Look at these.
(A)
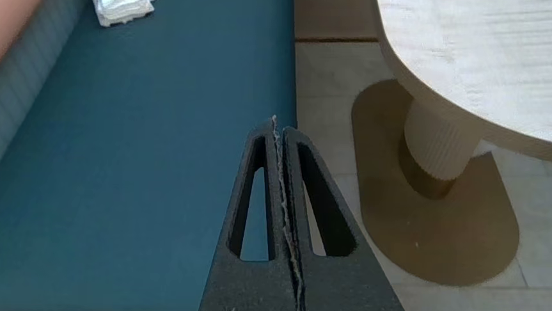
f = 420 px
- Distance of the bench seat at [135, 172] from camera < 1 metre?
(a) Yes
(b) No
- a
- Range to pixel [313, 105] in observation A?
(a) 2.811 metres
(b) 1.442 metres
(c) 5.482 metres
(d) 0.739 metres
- b
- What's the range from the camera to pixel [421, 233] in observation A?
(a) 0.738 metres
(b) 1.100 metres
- b
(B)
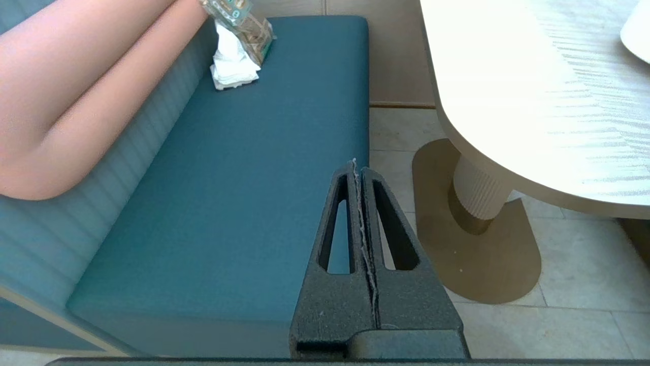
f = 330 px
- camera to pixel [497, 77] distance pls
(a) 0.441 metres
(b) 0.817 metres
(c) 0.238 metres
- a
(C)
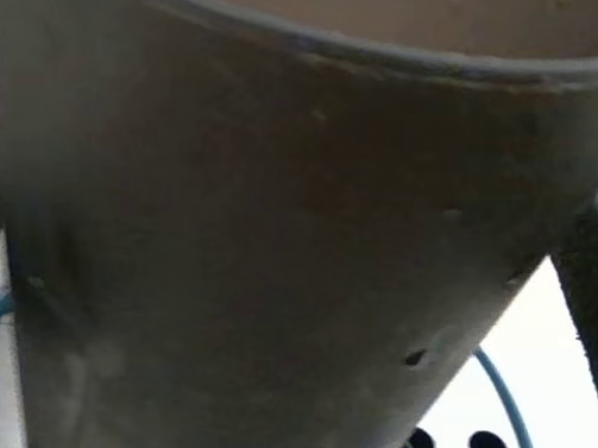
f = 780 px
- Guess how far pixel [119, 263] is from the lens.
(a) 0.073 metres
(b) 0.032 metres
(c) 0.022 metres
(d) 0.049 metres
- a
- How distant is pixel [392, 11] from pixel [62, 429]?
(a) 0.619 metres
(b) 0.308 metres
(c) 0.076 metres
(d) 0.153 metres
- c
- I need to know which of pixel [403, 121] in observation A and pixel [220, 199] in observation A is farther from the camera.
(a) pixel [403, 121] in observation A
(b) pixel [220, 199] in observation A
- a
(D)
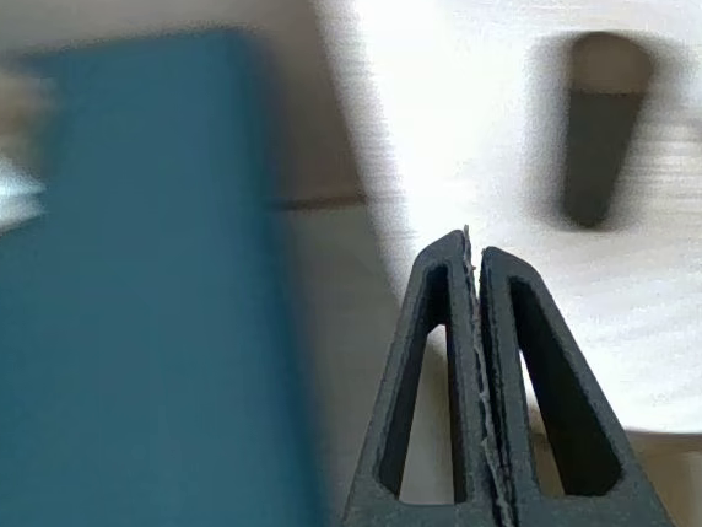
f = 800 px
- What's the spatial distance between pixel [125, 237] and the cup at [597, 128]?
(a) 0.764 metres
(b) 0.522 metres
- a
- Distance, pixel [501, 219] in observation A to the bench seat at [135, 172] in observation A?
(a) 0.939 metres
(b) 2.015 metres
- a
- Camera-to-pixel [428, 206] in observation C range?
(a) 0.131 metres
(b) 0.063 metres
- b
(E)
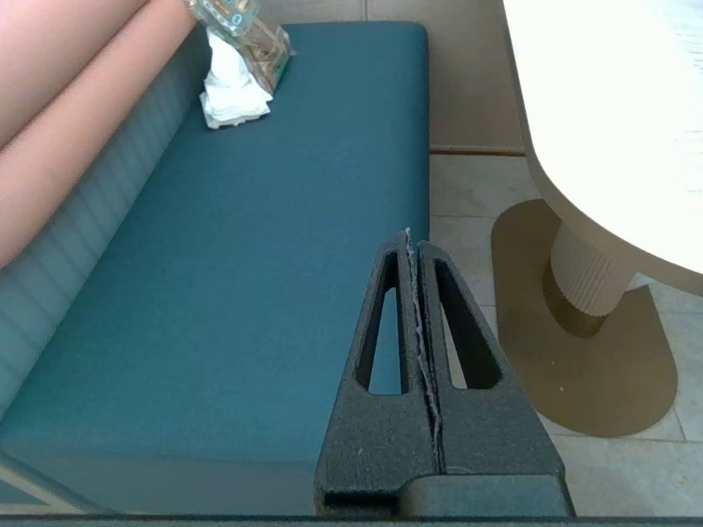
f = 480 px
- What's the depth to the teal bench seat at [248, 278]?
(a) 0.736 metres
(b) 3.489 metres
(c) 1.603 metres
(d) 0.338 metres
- a
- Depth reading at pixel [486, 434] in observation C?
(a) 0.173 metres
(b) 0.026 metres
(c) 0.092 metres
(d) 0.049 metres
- a
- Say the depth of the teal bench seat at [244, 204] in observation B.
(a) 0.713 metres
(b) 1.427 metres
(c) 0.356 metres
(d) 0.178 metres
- a
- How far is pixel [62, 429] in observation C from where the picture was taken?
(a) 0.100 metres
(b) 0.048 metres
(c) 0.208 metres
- a
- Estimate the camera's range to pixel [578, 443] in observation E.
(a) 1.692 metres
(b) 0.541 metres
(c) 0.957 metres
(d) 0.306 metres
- c
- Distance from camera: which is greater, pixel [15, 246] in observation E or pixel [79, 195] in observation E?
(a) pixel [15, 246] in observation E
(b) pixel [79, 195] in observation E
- b
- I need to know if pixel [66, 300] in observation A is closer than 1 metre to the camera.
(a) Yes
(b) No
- a
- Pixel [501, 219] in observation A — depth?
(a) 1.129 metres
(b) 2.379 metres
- a
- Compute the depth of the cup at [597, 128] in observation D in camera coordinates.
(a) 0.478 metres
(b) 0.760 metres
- a
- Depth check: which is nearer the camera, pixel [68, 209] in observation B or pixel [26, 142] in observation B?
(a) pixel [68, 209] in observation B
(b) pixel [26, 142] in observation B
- b
